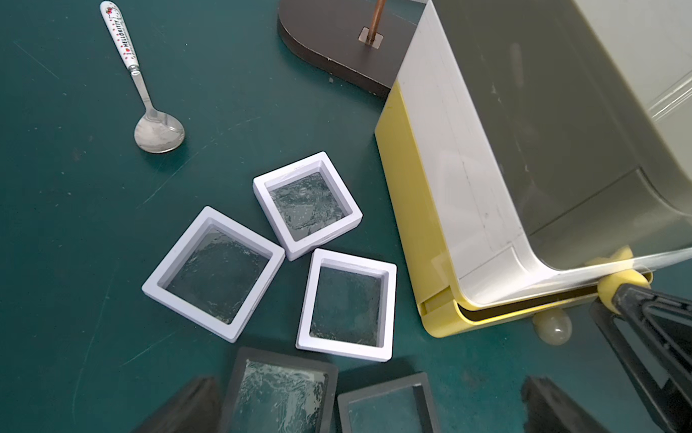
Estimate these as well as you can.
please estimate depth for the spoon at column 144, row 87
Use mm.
307 millimeters.
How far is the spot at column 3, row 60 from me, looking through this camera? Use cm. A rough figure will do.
30 centimeters.
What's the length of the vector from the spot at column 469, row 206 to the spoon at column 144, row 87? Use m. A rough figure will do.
0.29 meters.
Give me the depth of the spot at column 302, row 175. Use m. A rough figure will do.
0.30 meters.
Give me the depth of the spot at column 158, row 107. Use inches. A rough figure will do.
12 inches.
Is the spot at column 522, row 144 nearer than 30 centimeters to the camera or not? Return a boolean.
True
